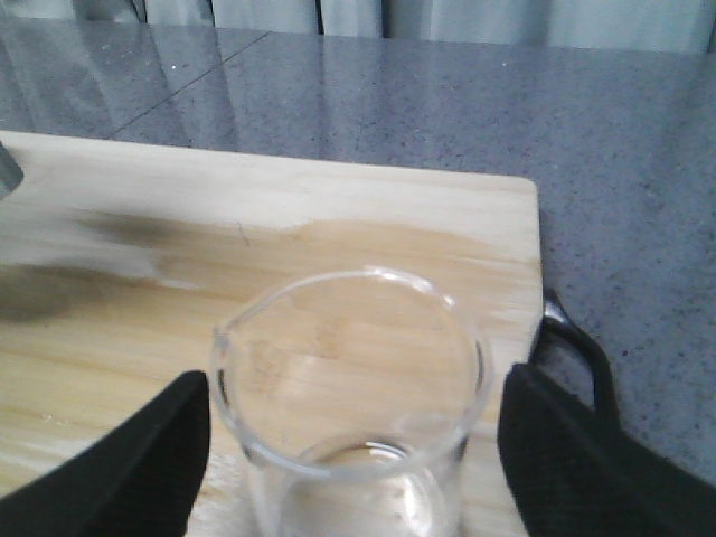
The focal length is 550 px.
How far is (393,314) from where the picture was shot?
0.626 feet

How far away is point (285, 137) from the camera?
0.362m

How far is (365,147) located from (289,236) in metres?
0.133

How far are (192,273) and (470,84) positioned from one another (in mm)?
305

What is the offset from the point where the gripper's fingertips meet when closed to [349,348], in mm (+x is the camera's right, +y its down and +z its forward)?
(-5, -2, 60)

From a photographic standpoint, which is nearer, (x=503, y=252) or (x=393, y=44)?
(x=503, y=252)

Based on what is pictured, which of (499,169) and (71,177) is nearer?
(71,177)

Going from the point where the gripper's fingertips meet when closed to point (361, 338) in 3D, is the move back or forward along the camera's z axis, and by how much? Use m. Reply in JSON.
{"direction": "forward", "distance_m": 0.064}

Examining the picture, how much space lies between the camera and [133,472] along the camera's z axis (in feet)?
0.251

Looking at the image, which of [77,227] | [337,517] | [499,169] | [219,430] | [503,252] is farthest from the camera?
[499,169]

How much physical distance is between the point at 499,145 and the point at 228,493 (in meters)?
0.271

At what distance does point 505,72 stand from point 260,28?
0.272 meters

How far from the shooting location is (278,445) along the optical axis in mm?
150

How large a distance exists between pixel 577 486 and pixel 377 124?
0.322 meters

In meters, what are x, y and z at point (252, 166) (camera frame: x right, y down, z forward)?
(-0.058, -0.047, 0.287)

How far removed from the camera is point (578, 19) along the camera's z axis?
0.512 metres

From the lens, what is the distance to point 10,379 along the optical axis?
0.170 metres

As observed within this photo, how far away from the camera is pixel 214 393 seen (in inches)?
4.31

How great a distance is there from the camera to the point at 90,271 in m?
0.214

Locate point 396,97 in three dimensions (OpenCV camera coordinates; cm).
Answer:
(2.6, -12.1, 41.7)

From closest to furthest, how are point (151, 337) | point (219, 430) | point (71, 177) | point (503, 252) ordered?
point (219, 430)
point (151, 337)
point (503, 252)
point (71, 177)

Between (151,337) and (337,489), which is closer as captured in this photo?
(337,489)

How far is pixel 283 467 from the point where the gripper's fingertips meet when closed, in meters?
0.030

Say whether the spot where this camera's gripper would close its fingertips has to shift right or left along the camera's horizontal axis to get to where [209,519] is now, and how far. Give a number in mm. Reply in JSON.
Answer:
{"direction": "left", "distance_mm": 37}

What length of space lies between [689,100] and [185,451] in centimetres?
43.1

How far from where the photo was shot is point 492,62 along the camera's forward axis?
0.483 metres

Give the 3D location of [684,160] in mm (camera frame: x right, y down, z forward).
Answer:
(187, -56, 321)
